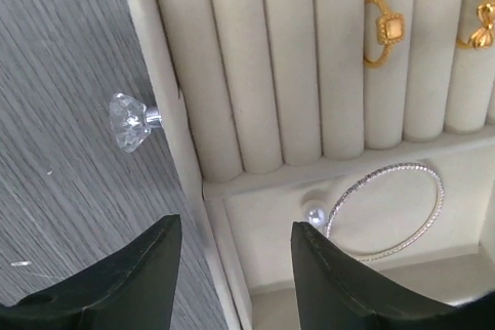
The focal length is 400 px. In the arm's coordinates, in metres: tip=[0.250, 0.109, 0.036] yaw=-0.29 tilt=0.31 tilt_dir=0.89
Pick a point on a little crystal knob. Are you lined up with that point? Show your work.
Little crystal knob: at (133, 120)
Spot straight below the gripper: (231, 211)
Gap right in the picture ≈ -0.034 m
Gap up in the picture ≈ 0.036 m
Picture right, in the arm's axes = (cos(yaw), sin(yaw)) = (cos(-0.29), sin(-0.29)) = (0.958, -0.286)
Picture up, in the arm's axes = (-sin(yaw), cos(yaw)) = (0.286, 0.958)
Move = gap right * picture right + gap up * picture up = -0.034 * (0.958, -0.286) + 0.036 * (0.286, 0.958) = (-0.022, 0.044) m
Target = tip + move = (0.250, 0.109) + (-0.022, 0.044) = (0.228, 0.153) m
Distance to move = sqrt((-0.022)^2 + 0.044^2) = 0.049 m
Lined up (within 0.02 m)? 0.049 >= 0.02, so no
